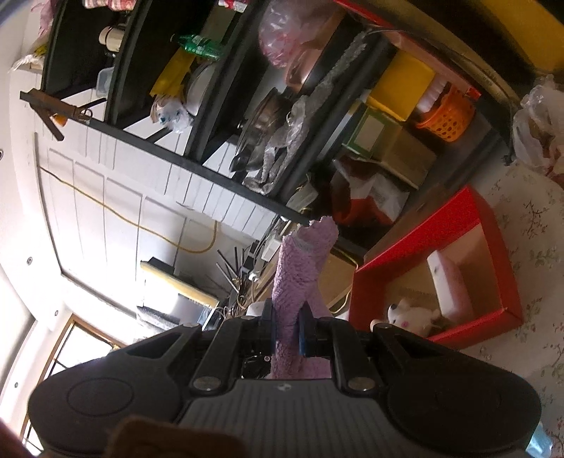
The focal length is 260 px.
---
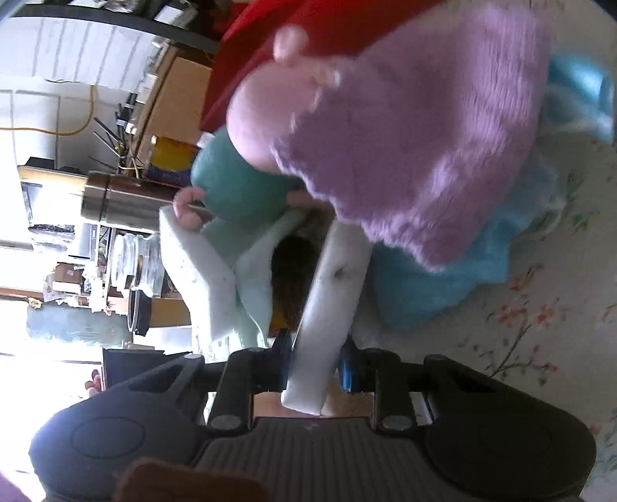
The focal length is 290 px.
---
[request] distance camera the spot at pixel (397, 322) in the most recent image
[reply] 0.151 metres
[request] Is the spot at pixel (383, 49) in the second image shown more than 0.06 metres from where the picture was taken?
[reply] yes
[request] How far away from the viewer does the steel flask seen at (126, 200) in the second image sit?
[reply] 0.281 metres
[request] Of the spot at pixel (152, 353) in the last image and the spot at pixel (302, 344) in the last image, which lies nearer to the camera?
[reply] the spot at pixel (302, 344) in the last image
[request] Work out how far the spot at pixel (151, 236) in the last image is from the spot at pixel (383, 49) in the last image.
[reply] 0.310 metres
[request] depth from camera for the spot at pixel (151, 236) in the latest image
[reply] 0.308 metres
